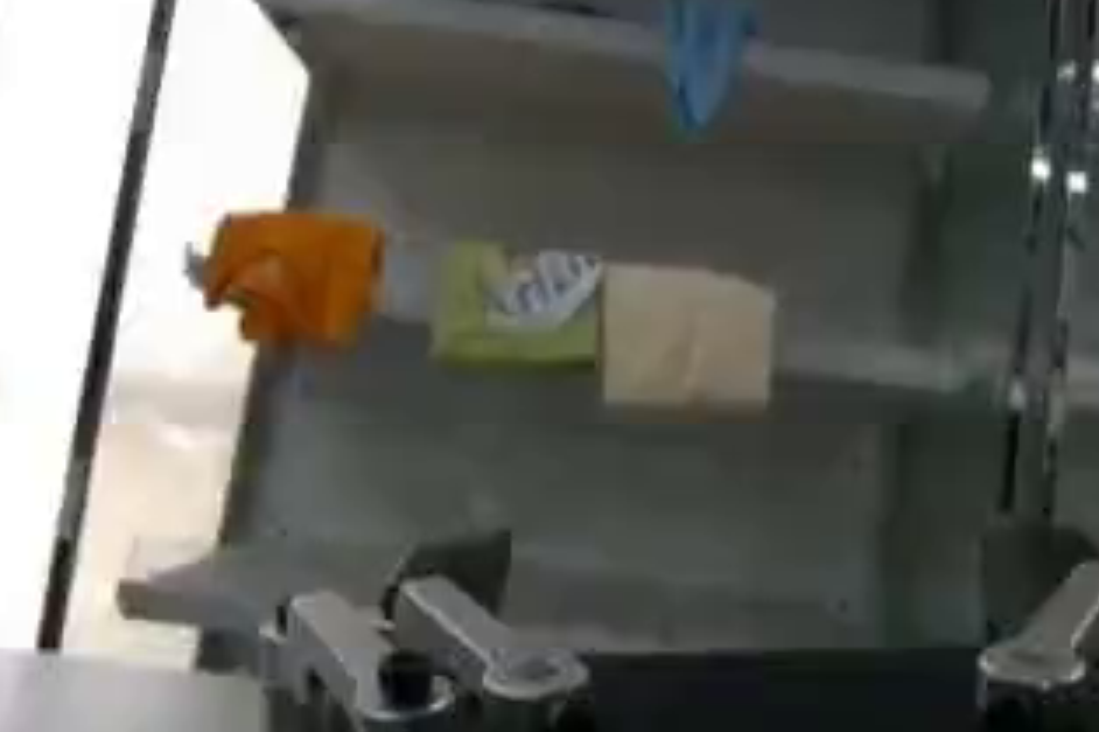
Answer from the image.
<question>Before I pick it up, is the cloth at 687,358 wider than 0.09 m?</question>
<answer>Yes</answer>
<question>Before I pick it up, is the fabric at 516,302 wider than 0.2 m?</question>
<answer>No</answer>
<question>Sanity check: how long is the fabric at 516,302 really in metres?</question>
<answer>Around 0.17 m</answer>
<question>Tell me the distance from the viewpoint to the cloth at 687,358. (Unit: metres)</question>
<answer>Around 1.29 m</answer>
